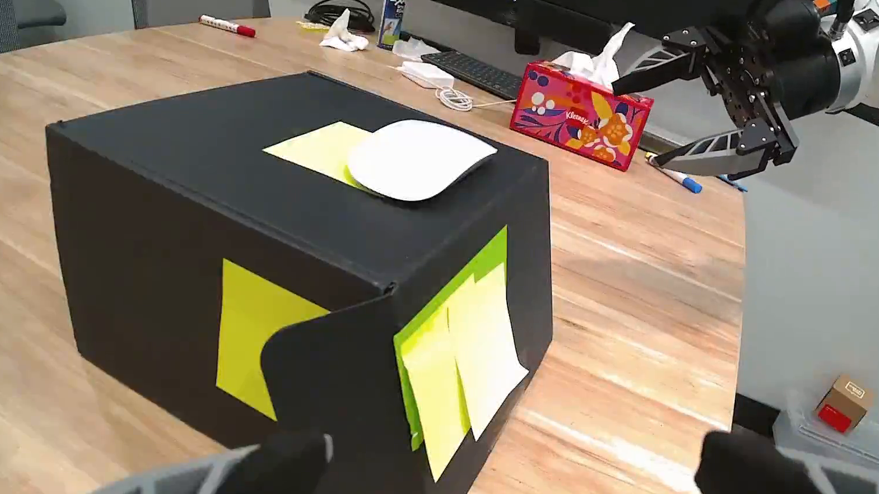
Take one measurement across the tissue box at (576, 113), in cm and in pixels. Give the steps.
Real size ≈ 22.4 cm
Edge pixels: (519, 94), (640, 136)
Size in the image = √((640 − 519)² + (136 − 94)²) = 128 px
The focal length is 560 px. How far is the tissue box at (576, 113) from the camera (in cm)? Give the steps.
Depth = focal length × real size / size in the image = 560 × 22.4 / 128 = 98.0 cm
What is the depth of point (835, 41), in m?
0.427
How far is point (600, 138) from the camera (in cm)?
98.1
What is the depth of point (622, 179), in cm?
94.9
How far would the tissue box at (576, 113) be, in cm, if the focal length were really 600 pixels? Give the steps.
Depth = focal length × real size / size in the image = 600 × 22.4 / 128 = 105.0 cm
